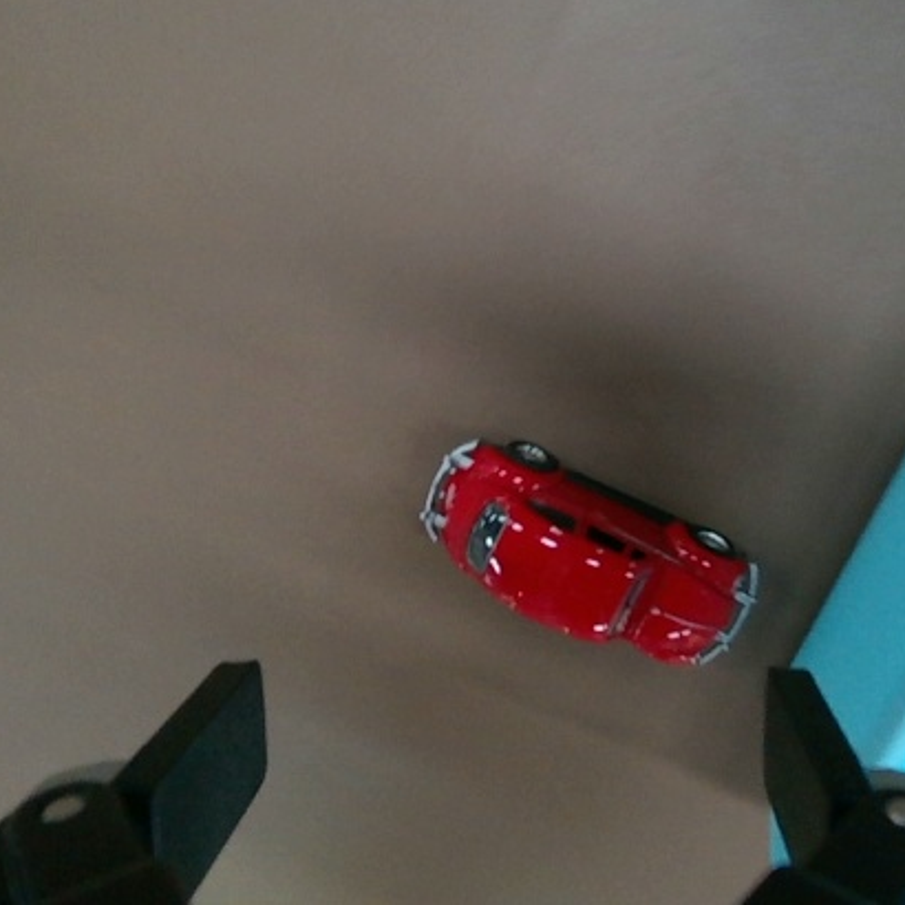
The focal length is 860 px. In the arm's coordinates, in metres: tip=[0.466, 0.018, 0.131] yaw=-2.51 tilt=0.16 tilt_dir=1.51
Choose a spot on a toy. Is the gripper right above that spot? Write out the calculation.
Toy: pixel (581, 557)
Spot straight below the gripper: (585, 458)
Error right in the image ≈ 0.002 m
Error up in the image ≈ -0.020 m
Image right, in the arm's axes = (cos(yaw), sin(yaw)) = (cos(-2.51), sin(-2.51)) = (-0.807, -0.590)
Image up, in the arm's axes = (-sin(yaw), cos(yaw)) = (0.590, -0.807)
Move = error right × image right + error up × image up = 0.002 × (-0.807, -0.590) + (-0.020) × (0.590, -0.807) = (-0.013, 0.015) m
Target = tip + move = (0.466, 0.018) + (-0.013, 0.015) = (0.453, 0.033) m
Length of the move = √((-0.013)² + 0.015²) = 0.01985 m
Lined up (within 0.02 m)? 0.01985 < 0.02, so yes
